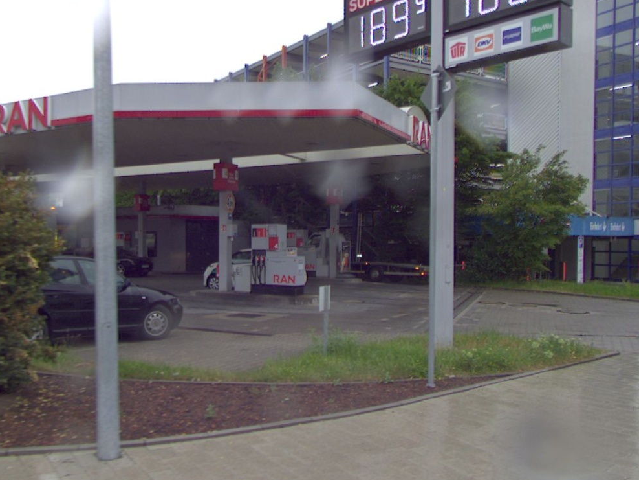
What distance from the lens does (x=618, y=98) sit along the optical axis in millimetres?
45522

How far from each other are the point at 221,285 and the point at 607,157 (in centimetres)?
3421

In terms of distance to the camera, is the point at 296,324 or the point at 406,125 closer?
the point at 296,324

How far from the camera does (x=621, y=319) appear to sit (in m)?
15.3

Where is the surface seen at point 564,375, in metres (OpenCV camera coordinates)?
(2.84, 1.54, 8.02)

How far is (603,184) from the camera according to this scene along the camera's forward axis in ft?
140

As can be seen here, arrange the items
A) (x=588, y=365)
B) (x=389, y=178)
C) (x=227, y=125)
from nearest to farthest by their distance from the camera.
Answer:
(x=588, y=365)
(x=227, y=125)
(x=389, y=178)

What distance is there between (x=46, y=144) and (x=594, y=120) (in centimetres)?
3492

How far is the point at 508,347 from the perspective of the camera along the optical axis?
873 cm

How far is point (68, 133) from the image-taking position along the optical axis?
17.5 metres

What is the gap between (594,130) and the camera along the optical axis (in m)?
43.1

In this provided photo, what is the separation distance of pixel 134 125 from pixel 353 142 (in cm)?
714

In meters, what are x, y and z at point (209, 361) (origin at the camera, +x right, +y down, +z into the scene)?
(-1.47, 1.56, 8.45)

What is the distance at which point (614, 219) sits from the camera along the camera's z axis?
37.7 m

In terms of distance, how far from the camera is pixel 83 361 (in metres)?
7.30

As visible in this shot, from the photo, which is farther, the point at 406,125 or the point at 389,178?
the point at 389,178

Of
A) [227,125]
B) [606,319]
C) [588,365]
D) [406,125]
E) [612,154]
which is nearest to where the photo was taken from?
[588,365]

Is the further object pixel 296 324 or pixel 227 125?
pixel 227 125

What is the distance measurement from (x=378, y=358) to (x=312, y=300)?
1061cm

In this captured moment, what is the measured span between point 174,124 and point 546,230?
15.4m

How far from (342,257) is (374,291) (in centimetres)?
506

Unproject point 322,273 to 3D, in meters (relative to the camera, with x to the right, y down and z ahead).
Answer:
(0.05, 1.38, 27.70)

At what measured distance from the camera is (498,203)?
88.5 feet
